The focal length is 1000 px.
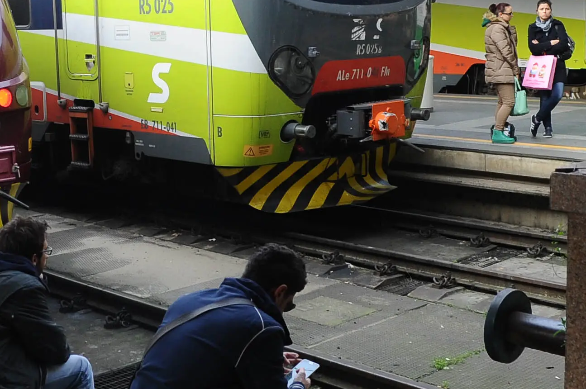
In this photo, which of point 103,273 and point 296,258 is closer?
point 296,258

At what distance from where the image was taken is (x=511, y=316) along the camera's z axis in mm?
3594

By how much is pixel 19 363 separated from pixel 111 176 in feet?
19.8

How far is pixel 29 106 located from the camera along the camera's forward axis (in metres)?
7.74

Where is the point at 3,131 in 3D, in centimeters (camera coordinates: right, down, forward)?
(-222, -48, 751)

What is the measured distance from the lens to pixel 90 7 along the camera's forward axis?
9.75 m

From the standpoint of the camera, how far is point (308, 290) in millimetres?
8024

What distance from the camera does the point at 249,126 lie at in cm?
852

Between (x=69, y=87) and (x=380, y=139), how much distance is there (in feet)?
10.9

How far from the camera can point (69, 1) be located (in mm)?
10001

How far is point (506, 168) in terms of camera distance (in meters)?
10.5

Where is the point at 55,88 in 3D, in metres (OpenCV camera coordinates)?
(-2.52, -1.12, 10.39)

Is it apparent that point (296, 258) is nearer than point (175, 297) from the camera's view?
Yes

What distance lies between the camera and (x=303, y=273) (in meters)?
3.81

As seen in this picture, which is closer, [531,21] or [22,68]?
[22,68]

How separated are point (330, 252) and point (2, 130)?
3.14m

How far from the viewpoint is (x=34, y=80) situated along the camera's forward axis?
10666 mm

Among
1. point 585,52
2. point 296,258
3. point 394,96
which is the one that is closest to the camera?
point 296,258

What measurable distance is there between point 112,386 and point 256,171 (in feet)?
11.8

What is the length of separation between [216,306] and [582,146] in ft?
28.7

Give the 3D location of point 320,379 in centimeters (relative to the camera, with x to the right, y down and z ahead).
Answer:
(15, 112, 627)

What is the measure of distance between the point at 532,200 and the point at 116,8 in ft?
14.7

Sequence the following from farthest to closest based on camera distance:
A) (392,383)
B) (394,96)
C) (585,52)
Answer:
(585,52) > (394,96) > (392,383)
